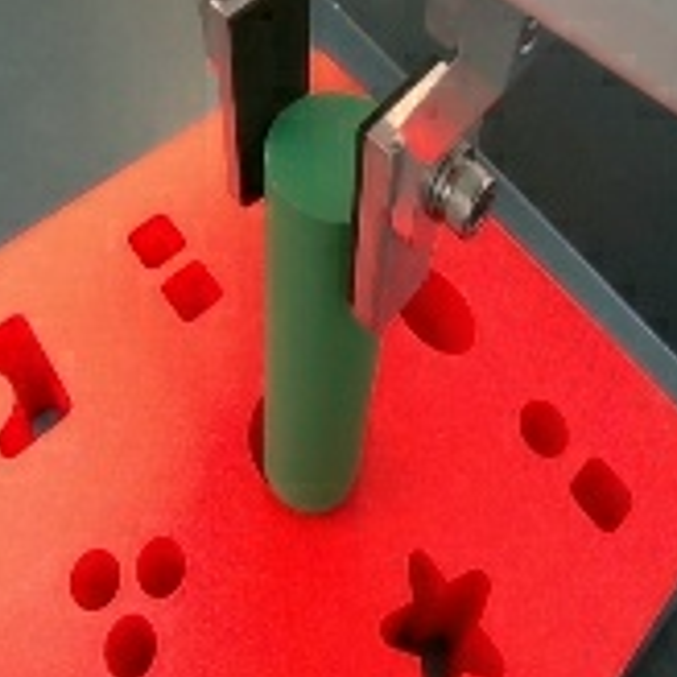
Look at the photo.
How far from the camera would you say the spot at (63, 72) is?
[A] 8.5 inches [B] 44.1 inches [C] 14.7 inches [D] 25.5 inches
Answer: C
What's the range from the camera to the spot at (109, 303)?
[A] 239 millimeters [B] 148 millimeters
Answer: A
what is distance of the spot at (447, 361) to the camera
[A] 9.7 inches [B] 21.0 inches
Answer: A
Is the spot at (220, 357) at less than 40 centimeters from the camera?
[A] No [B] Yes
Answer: B
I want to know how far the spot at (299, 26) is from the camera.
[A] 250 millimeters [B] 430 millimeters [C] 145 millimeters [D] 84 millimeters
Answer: C
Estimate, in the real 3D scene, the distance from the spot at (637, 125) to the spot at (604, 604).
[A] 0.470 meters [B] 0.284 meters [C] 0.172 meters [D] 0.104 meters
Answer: C
